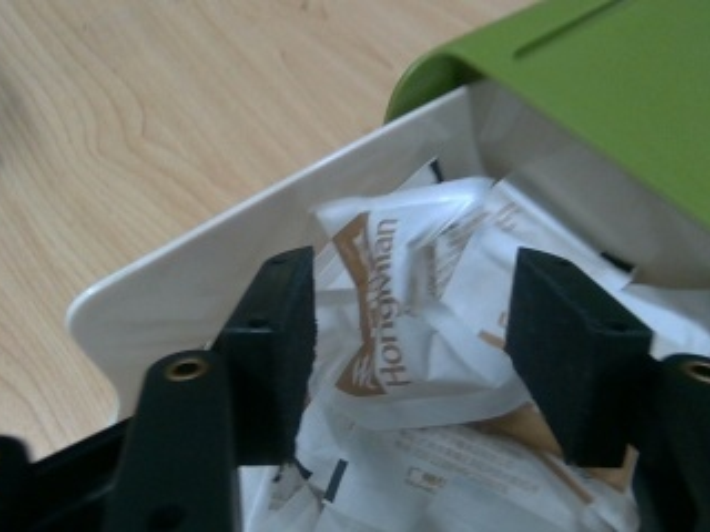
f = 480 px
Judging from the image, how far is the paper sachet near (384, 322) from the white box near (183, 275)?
~4.6cm

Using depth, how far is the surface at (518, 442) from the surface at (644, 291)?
~5.7cm

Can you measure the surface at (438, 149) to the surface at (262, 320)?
~8.9cm

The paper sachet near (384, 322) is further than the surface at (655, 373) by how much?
~3.7cm

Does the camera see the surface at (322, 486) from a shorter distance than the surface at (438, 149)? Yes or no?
yes

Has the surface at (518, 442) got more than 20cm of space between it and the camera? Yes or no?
no

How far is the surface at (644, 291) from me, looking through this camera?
~12.9cm

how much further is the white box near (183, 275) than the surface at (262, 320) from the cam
~3.7cm

